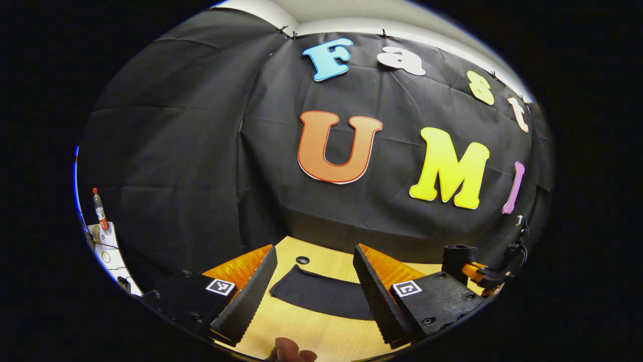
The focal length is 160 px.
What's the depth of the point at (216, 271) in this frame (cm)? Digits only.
7.8

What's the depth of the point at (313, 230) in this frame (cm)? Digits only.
60.7

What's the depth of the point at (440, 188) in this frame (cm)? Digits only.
44.6

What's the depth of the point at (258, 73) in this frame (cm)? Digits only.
54.3

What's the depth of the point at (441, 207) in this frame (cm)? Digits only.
45.0

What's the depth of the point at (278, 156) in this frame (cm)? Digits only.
56.9

